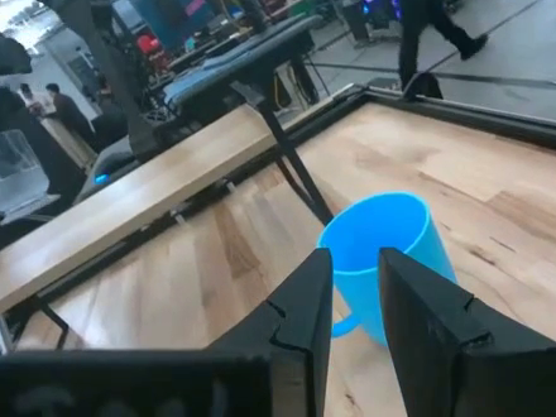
<question>Which direction along the image's vertical axis must the gripper shift to point at the handle located at (345, 326)?</question>
<answer>Down</answer>
<question>If the gripper were to line up with the blue mug located at (384, 221), would it shift left or right?</question>
<answer>Right</answer>
<question>Moving forward 0.09 metres along where it's aimed, does the hand stay short of the blue mug located at (384, 221)? Write 1 for yes and 0 for no.</question>
<answer>1</answer>
